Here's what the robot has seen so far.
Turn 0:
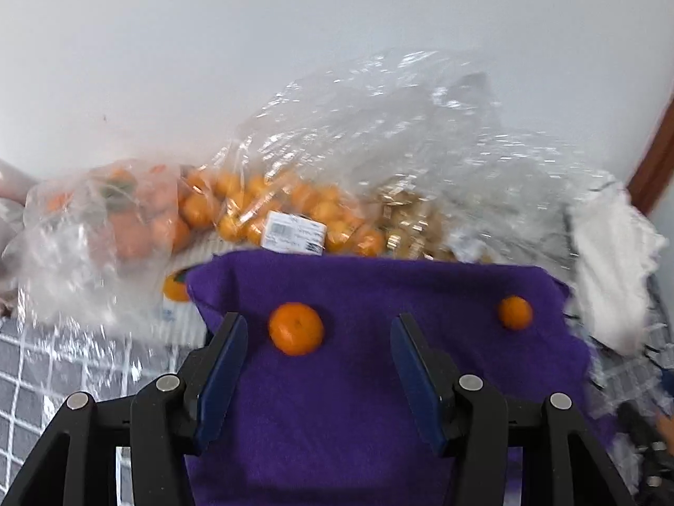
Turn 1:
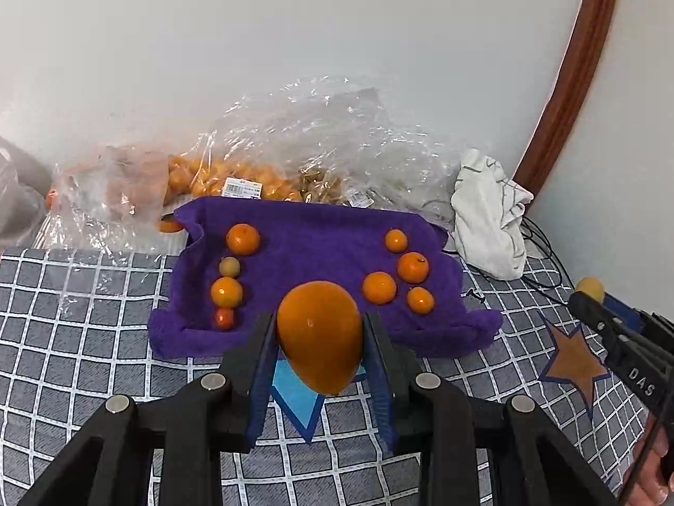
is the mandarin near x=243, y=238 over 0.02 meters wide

Yes

